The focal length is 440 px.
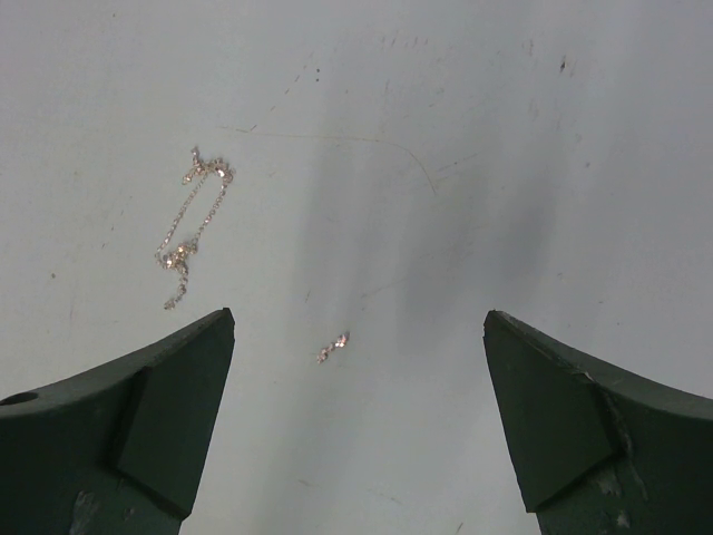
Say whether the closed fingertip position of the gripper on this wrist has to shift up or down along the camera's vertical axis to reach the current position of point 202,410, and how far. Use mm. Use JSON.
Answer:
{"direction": "down", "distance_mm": 22}

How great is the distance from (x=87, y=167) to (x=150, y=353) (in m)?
0.322

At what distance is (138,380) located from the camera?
87 millimetres

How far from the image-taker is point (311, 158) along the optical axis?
0.299 m

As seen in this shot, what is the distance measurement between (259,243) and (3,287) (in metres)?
0.250

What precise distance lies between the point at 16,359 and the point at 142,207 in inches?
7.11

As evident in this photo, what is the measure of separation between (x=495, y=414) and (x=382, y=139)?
0.187m

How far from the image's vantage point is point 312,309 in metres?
0.296

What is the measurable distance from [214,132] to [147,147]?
6.0cm

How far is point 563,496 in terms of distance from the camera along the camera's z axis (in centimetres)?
9.2

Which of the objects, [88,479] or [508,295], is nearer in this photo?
[88,479]

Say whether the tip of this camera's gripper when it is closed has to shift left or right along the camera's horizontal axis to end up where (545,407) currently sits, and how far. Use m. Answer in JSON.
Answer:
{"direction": "right", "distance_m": 0.044}

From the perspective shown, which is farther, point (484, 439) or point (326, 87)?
point (326, 87)

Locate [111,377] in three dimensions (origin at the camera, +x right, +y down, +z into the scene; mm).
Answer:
(-51, 22, 87)

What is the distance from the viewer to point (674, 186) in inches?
9.49

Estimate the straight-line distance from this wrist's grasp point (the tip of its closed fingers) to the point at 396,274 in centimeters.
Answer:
13.5

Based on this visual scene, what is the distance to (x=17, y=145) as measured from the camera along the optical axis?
0.375 metres

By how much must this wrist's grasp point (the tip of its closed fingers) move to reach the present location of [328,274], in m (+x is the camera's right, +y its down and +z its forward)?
(-0.021, -0.014, 0.144)

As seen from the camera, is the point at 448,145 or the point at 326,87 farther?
the point at 326,87

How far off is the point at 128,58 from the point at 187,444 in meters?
0.345

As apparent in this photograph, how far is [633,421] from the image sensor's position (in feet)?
0.223

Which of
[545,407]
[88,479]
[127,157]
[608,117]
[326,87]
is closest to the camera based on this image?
[88,479]

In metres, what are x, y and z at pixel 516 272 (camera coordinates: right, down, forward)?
(0.093, 0.001, 0.263)

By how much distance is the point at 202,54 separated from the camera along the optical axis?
324 millimetres

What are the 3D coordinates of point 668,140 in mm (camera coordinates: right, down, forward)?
(173, -73, 242)

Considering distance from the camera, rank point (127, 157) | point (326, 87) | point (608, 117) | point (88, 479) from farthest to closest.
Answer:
point (127, 157)
point (326, 87)
point (608, 117)
point (88, 479)

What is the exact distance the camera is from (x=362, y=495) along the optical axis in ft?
0.937
